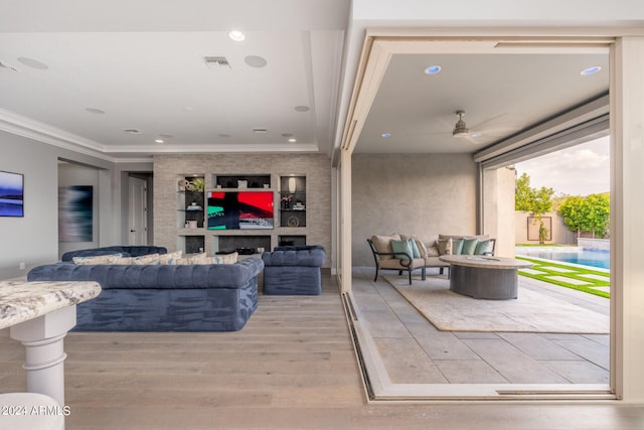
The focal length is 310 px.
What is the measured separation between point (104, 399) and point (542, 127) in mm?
6638

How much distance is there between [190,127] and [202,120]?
543 millimetres

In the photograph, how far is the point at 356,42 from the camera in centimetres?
220

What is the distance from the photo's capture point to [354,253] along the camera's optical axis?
7.81 m

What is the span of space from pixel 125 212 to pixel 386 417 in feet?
28.3

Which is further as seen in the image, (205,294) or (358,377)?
(205,294)

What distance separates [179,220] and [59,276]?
4.45 metres

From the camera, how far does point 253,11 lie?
2100 mm

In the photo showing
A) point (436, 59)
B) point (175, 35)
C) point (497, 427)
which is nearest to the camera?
point (497, 427)

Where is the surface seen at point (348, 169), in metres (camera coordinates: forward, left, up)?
(4.92, -0.42, 0.72)

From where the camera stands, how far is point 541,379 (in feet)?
7.41

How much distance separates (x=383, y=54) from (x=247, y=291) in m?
2.76

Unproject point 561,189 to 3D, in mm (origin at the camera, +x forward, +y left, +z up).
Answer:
(15508, -11965, 1254)

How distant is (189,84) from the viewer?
3779 millimetres

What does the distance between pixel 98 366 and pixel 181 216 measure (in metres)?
5.56

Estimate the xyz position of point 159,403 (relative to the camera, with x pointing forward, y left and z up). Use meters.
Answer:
(1.96, 1.03, -1.19)

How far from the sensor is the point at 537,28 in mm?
1946

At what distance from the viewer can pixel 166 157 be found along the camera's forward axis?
7.34 m

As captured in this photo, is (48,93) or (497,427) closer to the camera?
(497,427)

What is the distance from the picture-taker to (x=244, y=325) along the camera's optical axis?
334cm

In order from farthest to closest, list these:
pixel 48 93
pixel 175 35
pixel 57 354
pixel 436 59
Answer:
pixel 48 93
pixel 436 59
pixel 175 35
pixel 57 354

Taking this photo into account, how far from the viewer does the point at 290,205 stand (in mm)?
7586

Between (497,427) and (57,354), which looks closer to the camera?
(57,354)
